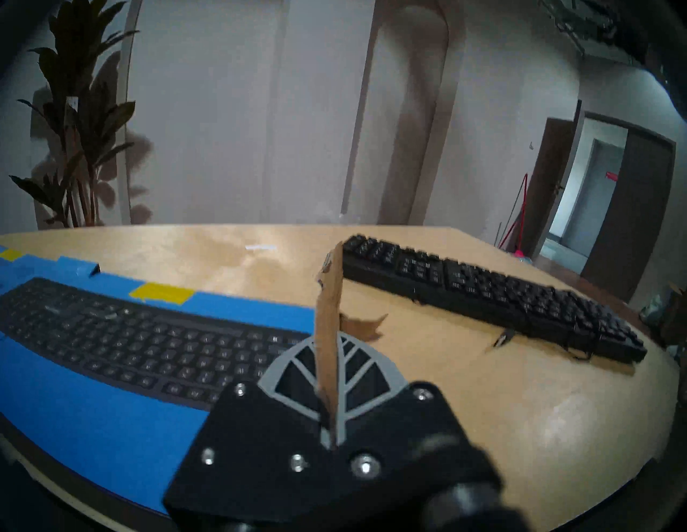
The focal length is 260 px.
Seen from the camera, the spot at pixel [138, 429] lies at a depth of 0.4 ft.
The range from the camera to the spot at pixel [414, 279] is 1.0 ft.
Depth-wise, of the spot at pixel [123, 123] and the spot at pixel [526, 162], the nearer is the spot at pixel [123, 123].
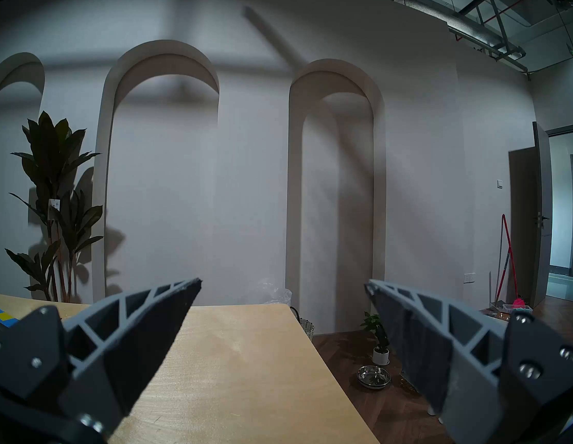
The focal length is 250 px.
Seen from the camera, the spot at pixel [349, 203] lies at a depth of 6.8 ft.
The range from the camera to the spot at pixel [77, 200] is 4.5 ft.
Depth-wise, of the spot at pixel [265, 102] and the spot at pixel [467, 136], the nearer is the spot at pixel [265, 102].
